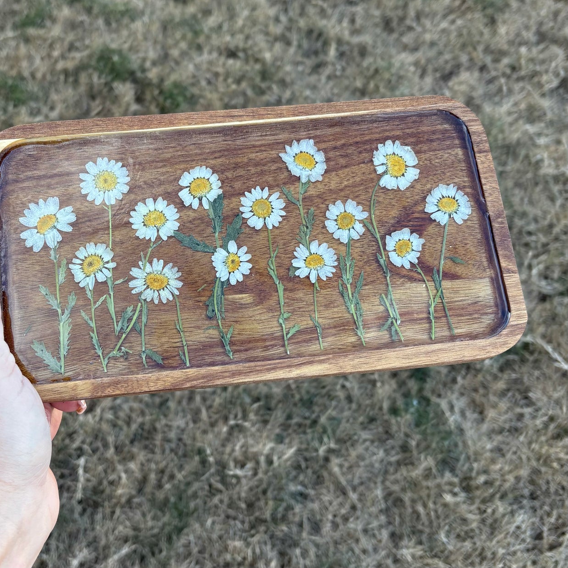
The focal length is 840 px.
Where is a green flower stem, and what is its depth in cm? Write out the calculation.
Pixel: (385, 270)
Edges: (376, 183), (402, 341)
Apparent size = √((402 - 376)² + (341 - 183)²) = 160 px
True size ≈ 8.8 cm
Depth = focal length · true size / apparent size = 840 · 8.8 / 160 = 46.2 cm
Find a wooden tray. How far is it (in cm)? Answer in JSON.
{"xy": [255, 295], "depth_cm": 46.5}
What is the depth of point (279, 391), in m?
0.563
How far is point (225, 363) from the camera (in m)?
0.455
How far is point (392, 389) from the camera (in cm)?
56.7
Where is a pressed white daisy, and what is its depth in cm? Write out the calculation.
Pixel: (46, 223)
Edges: (24, 243), (71, 206)
Apparent size = √((71 - 24)² + (243 - 206)²) = 60 px
True size ≈ 3.3 cm
Depth = focal length · true size / apparent size = 840 · 3.3 / 60 = 46.2 cm
